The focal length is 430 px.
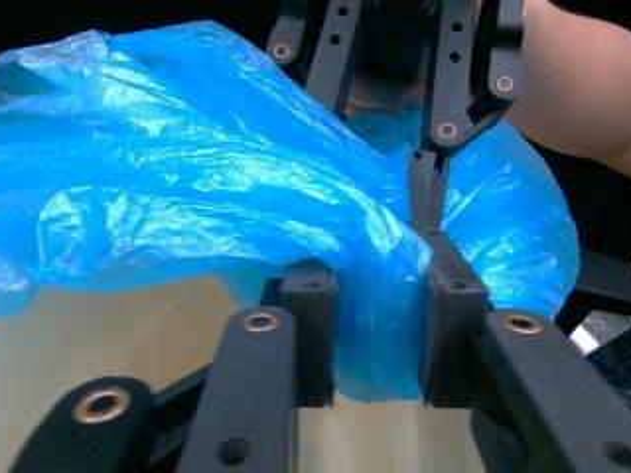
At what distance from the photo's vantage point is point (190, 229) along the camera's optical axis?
0.09m

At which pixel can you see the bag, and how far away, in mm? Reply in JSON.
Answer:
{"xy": [158, 168], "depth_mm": 97}

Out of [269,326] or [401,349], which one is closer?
[269,326]

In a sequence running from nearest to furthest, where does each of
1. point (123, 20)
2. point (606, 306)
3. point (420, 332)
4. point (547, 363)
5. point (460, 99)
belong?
point (547, 363), point (420, 332), point (460, 99), point (606, 306), point (123, 20)

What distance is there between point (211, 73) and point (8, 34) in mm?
1580

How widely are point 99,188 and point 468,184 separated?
118 millimetres

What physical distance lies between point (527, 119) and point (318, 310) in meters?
0.34

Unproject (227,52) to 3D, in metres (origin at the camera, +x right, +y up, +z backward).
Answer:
(-0.023, 0.049, -0.114)

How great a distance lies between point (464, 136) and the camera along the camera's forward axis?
0.381ft

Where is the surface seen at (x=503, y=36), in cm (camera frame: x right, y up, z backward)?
(5.7, 6.0, -12.6)

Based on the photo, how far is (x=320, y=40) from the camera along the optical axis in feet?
0.46

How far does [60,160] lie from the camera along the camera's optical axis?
9.9 cm

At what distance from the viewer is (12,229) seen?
0.315ft

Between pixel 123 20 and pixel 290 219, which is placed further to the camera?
pixel 123 20

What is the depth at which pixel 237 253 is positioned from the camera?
3.60 inches

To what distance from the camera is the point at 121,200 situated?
0.314ft

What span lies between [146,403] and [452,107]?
0.10 metres

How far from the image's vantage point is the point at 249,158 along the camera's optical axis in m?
0.10
